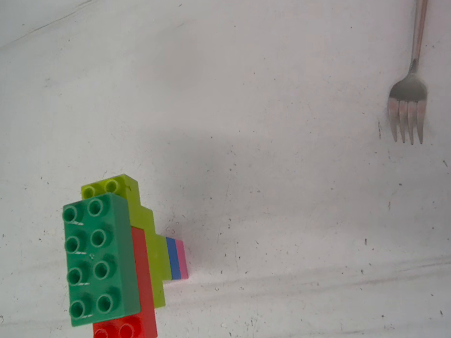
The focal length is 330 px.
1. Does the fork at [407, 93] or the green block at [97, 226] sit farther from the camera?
the fork
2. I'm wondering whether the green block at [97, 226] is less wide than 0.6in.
no
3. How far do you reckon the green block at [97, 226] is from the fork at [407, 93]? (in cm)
25.5cm
